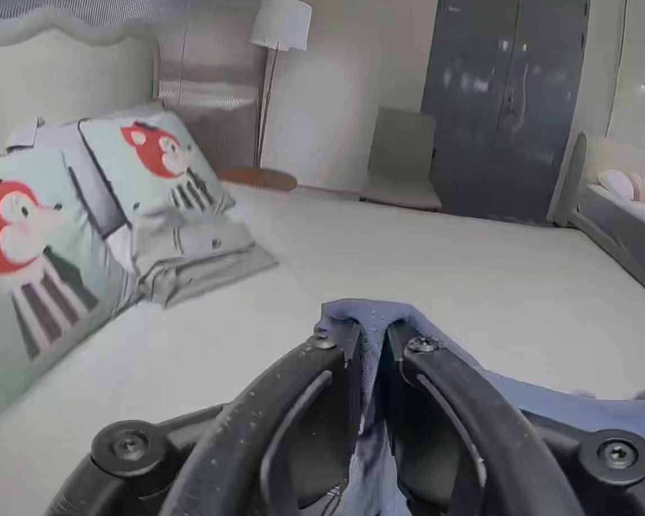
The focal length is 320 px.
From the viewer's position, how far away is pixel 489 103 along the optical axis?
2199 millimetres

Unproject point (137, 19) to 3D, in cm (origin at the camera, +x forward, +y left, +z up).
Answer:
(94.6, 82.9, 90.5)

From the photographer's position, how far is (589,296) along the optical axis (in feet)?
2.307

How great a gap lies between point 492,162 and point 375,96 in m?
1.200

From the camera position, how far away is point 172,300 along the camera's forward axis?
62.7 centimetres

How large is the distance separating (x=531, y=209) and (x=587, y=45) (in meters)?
1.687

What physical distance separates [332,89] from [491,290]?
2235 millimetres

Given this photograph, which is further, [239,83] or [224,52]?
[239,83]

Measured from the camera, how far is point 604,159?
77.80 inches

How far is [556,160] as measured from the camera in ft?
7.549

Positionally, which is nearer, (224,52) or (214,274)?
(214,274)

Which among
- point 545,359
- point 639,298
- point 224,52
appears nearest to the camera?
point 545,359

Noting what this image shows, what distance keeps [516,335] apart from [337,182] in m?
2.348

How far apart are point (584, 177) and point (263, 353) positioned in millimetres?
2951

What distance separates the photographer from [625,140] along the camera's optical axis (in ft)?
6.525

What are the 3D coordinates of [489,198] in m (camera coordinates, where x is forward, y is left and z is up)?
(2.617, -1.520, 0.508)

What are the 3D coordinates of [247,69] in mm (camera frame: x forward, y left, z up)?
(2093, 613, 1364)

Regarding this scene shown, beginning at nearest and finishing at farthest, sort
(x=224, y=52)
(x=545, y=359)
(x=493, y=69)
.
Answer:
1. (x=545, y=359)
2. (x=224, y=52)
3. (x=493, y=69)

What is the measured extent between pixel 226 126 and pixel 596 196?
2969 mm

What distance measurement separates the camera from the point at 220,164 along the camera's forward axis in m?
2.114

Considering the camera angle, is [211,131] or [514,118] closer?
[211,131]

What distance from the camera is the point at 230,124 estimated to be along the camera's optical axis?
2.111 meters

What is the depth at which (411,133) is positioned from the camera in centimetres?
177.6
